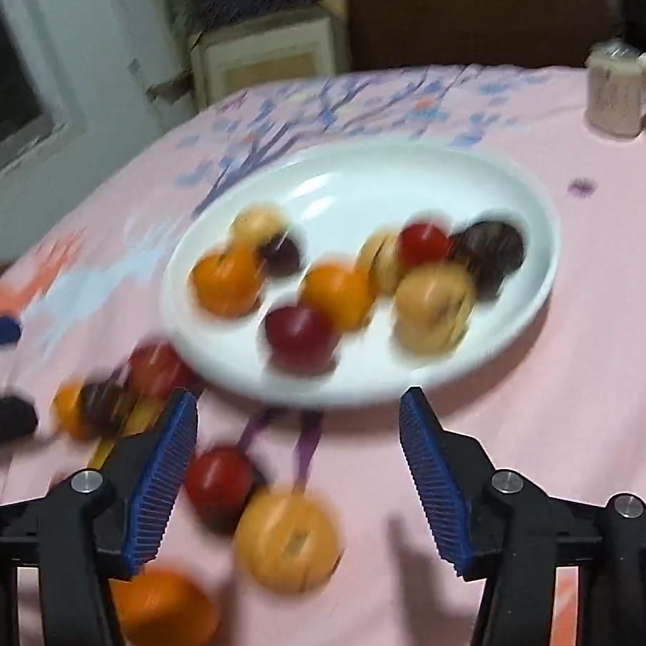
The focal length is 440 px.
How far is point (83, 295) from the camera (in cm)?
35.8
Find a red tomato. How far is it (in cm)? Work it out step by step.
Pixel: (425, 242)
Edge pixels: (397, 249), (448, 236)
Size in the image = √((448 - 397)² + (249 - 236)²) = 53 px
Physical size ≈ 2.8 cm
Distance from the camera = focal length × physical size / size in the image = 440 × 2.8 / 53 = 23.2 cm
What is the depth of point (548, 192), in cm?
31.2
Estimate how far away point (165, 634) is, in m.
0.12
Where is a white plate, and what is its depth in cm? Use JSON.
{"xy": [338, 194], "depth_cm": 36.0}
